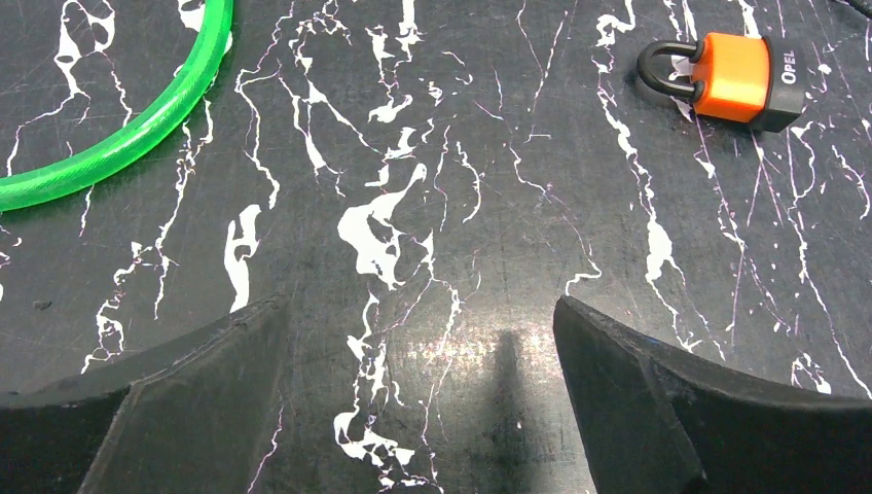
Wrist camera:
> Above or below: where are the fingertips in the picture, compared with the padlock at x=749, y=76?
In the picture, the fingertips are below the padlock at x=749, y=76.
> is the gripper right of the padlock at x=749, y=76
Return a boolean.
False
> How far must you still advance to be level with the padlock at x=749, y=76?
The padlock at x=749, y=76 is 11.1 cm ahead.
